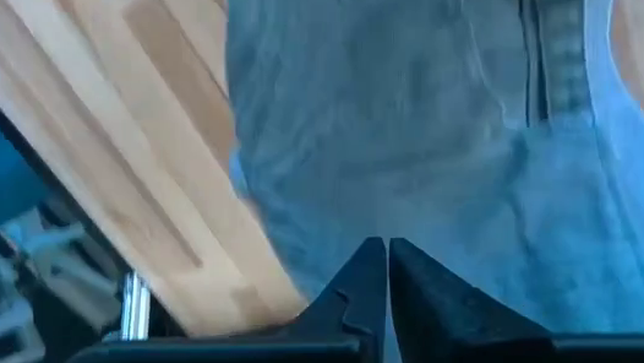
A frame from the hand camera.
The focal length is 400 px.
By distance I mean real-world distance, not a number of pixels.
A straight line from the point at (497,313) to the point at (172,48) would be 0.31 metres long.
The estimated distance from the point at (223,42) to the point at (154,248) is 0.24 metres.
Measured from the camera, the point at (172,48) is 0.31 metres away.
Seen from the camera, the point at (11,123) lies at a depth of 0.40 metres.
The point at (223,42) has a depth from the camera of 0.29 metres.
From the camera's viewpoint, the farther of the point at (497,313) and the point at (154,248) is the point at (154,248).
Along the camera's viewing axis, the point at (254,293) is 0.41 metres out.
